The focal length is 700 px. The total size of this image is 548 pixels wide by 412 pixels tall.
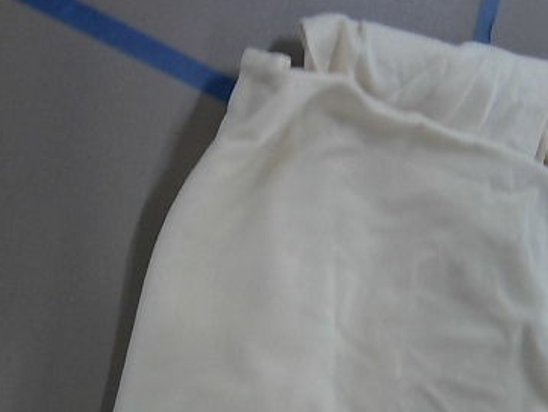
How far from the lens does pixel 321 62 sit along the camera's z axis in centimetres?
26.9

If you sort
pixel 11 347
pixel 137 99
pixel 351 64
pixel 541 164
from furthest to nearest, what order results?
pixel 541 164 → pixel 351 64 → pixel 137 99 → pixel 11 347

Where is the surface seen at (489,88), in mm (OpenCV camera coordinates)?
(89, -49, 294)

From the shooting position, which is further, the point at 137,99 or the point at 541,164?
the point at 541,164

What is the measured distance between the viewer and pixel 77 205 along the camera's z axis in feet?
0.781

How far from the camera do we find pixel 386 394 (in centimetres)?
26.2

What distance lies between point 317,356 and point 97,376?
7.7 cm

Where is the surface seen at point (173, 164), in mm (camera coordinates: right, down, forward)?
(-36, -15, 253)

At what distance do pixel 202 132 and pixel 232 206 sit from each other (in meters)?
0.031

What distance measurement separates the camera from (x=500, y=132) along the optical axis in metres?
0.296

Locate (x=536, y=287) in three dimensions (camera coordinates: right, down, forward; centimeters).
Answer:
(11.0, 3.4, 29.2)

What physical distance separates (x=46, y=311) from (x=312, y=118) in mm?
115

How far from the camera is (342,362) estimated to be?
0.256m

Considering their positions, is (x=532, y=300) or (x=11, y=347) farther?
(x=532, y=300)

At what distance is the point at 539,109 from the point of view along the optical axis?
1.009 feet

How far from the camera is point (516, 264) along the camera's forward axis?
28.9 cm

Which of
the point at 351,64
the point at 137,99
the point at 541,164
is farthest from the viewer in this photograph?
the point at 541,164

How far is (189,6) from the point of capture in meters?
0.265

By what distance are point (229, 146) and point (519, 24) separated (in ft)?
0.553

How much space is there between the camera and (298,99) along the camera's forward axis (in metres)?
0.257

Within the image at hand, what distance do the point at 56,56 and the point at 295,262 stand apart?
108mm

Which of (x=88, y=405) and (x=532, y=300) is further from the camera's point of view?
(x=532, y=300)

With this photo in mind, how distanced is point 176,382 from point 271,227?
63mm
